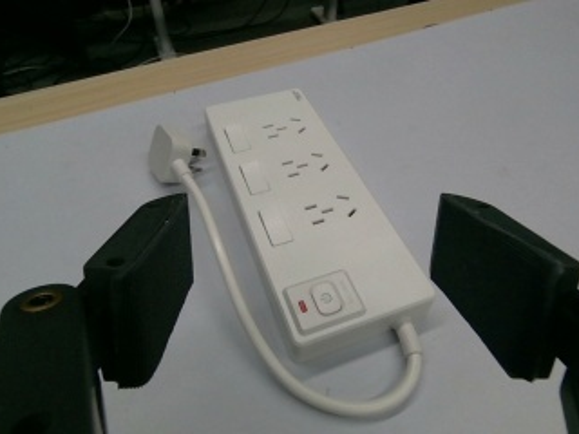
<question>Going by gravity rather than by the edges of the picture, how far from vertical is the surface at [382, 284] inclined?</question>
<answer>89 deg</answer>
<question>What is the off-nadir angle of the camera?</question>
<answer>38 deg</answer>
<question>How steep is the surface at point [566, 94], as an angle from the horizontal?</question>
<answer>0 deg</answer>
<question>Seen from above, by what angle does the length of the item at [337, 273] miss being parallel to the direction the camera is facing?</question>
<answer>20 deg</answer>
